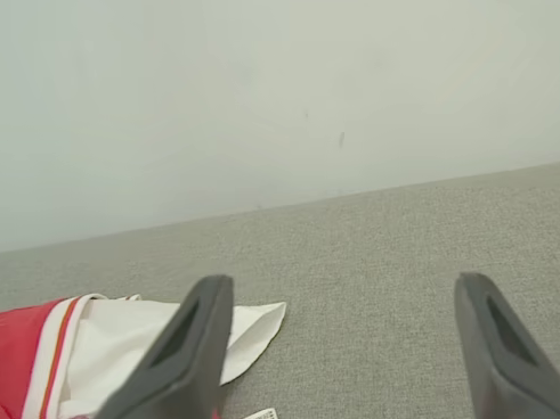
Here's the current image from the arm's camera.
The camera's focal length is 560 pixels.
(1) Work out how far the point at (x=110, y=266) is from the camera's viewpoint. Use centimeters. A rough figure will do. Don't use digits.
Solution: Forty-seven centimetres.
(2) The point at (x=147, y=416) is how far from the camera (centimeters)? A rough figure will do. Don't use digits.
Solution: Eight centimetres.
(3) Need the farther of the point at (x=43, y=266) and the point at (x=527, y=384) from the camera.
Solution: The point at (x=43, y=266).
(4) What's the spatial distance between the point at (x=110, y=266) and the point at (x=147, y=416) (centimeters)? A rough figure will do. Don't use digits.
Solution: Forty-one centimetres.
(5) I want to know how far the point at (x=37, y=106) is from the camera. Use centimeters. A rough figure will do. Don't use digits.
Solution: Sixty-eight centimetres.
